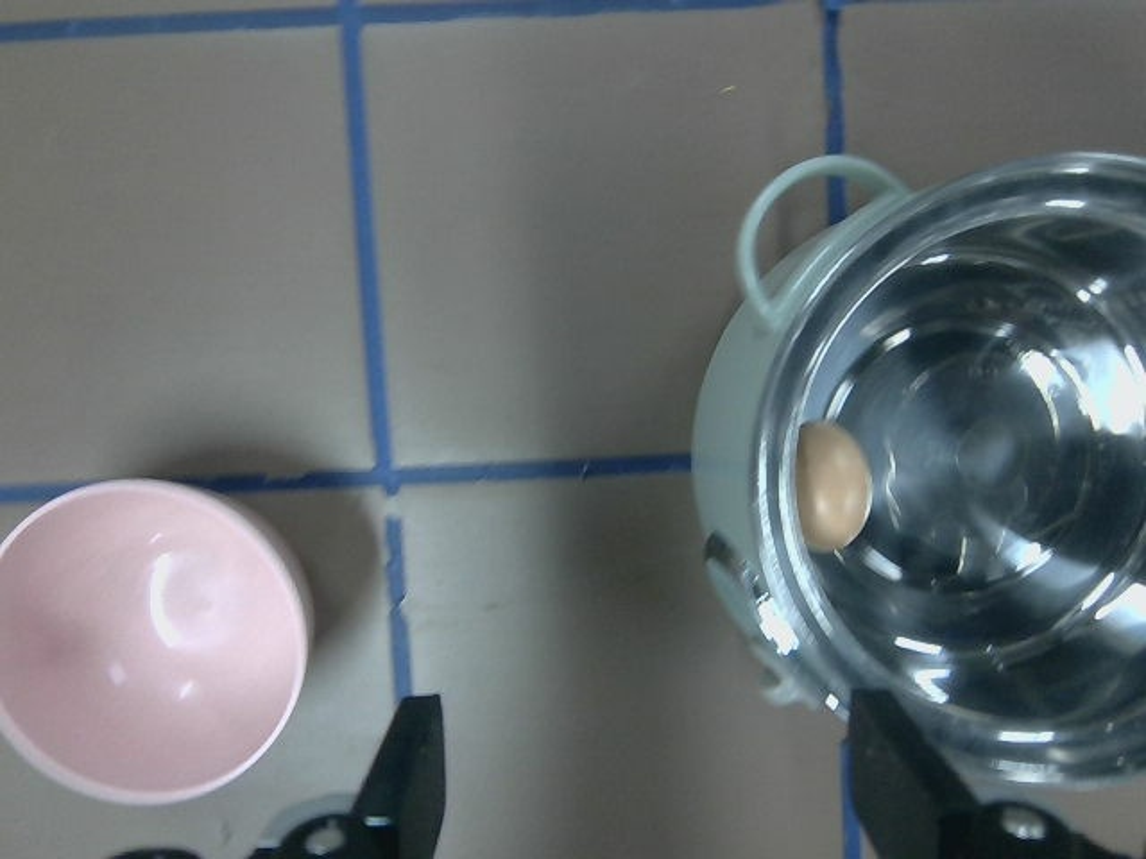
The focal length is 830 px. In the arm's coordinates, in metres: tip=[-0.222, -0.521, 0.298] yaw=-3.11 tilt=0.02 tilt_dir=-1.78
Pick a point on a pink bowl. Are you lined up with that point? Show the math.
Pink bowl: pixel (144, 634)
Where the gripper would land: (598, 491)
Offset right in the image ≈ -0.241 m
Offset up in the image ≈ -0.071 m
Image right, in the arm's axes = (cos(yaw), sin(yaw)) = (cos(-3.11), sin(-3.11)) = (-1.000, -0.032)
Image up, in the arm's axes = (-sin(yaw), cos(yaw)) = (0.032, -1.000)
Move = offset right × image right + offset up × image up = -0.241 × (-1.000, -0.032) + (-0.071) × (0.032, -1.000) = (0.239, 0.079) m
Goal = tip + move = (-0.222, -0.521) + (0.239, 0.079) = (0.017, -0.442) m
Length of the move = √(0.239² + 0.079²) = 0.252 m
Lined up (within 0.02 m)? 0.252 ≥ 0.02, so no
